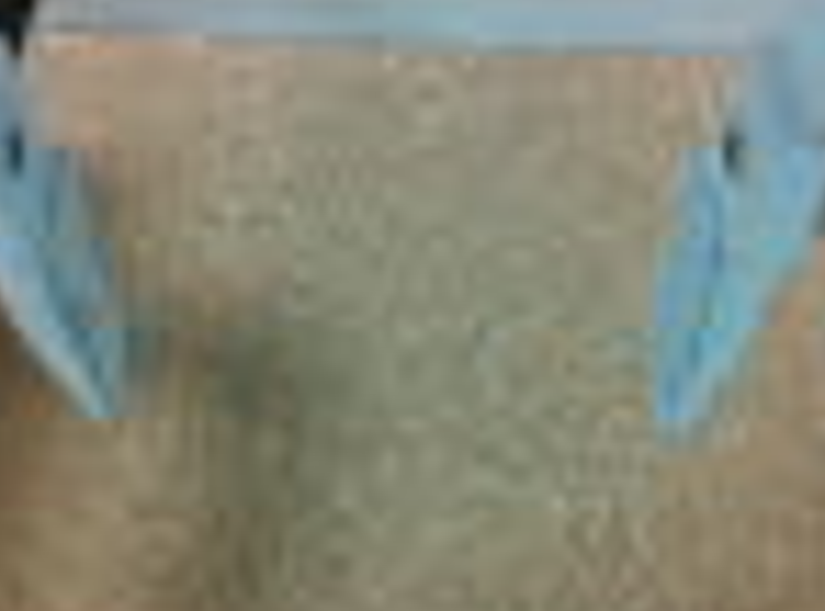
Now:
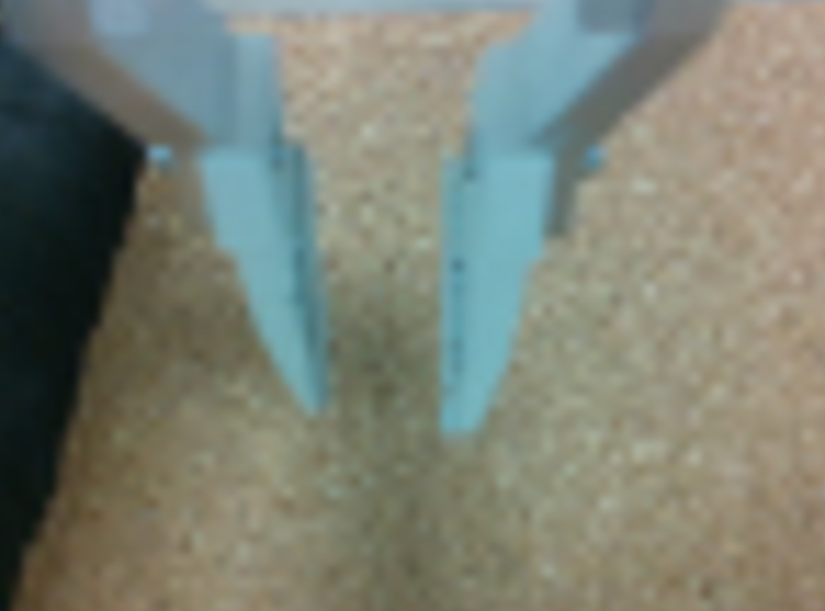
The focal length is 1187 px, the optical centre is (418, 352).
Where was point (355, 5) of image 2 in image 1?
[286, 35]
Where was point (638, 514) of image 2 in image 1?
[460, 541]
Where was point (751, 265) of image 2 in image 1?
[609, 311]
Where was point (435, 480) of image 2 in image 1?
[281, 495]
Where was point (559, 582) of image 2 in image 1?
[377, 597]
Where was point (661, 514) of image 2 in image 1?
[481, 542]
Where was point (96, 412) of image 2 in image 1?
out of view
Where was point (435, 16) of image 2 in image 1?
[358, 50]
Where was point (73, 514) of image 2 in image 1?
out of view
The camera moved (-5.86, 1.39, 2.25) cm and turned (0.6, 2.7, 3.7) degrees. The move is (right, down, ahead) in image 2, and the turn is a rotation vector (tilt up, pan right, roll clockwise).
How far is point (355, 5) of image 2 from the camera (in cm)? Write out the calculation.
Match in image 1: (286, 35)
Lens distortion: small
With the camera's turn undone = (286, 35) rotated by (-0.6, -2.7, -3.7) degrees = (210, 57)
Disparity in x = 210 - 355 = -145 px
Pixels from centre = 210 - 418 = -208 px
Depth = (focal length · move right - pixels from centre · move ahead) / disparity = (1187 · (-5.86) - (-208) · 2.25) / (-145) = (-6955.82 - (-468)) / (-145) = -6487.82 / (-145) = 44.7 cm
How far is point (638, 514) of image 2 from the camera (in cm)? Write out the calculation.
Match in image 1: (460, 541)
Lens distortion: small
With the camera's turn undone = (460, 541) rotated by (-0.6, -2.7, -3.7) degrees = (417, 552)
Disparity in x = 417 - 638 = -221 px
Pixels from centre = 417 - 418 = -1 px
Depth = (focal length · move right - pixels from centre · move ahead) / disparity = (1187 · (-5.86) - (-1) · 2.25) / (-221) = (-6955.82 - (-2.25)) / (-221) = -6953.57 / (-221) = 31.5 cm
